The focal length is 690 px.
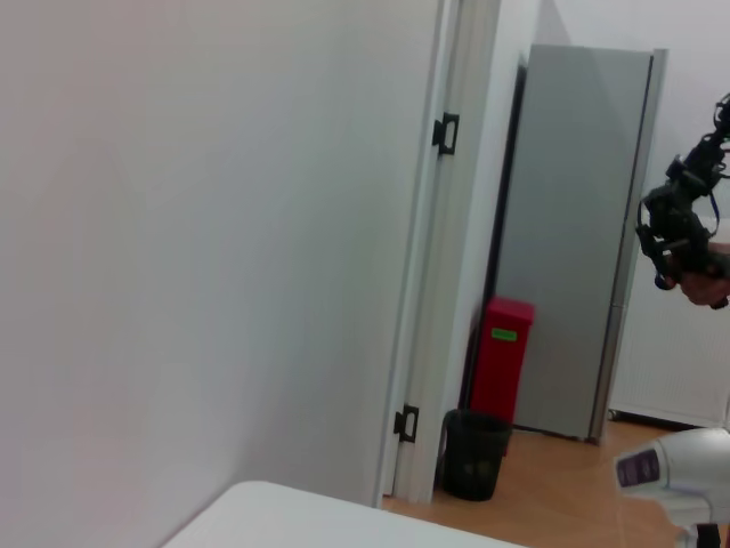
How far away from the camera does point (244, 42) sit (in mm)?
611

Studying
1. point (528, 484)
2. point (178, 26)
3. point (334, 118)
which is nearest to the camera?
point (178, 26)

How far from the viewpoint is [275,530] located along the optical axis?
2.209 ft

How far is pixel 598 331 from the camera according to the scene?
318.9cm

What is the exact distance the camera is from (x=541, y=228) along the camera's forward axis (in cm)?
317.1

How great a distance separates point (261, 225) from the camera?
27.65 inches

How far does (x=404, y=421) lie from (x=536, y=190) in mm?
1366

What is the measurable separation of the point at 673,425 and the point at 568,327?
0.84 metres

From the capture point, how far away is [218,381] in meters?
0.67

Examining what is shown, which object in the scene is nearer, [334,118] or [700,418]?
[334,118]

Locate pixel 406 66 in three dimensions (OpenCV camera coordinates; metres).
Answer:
(0.081, -0.343, 1.135)

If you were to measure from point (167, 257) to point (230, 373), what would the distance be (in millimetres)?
181

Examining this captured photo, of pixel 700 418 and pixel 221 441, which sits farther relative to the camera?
pixel 700 418

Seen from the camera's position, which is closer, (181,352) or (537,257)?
(181,352)

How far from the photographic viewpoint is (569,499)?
2.59m

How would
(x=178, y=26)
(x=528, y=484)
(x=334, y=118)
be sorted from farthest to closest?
1. (x=528, y=484)
2. (x=334, y=118)
3. (x=178, y=26)

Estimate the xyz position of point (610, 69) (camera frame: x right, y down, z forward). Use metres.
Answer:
(1.105, -0.907, 3.053)

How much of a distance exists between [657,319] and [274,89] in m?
3.18

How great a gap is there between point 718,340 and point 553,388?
879 mm

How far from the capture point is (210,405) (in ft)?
2.17

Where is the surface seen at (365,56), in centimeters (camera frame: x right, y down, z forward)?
(1.2, -29.5, 93.2)

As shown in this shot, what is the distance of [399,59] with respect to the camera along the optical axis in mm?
1092

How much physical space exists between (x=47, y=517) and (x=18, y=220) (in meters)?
0.20
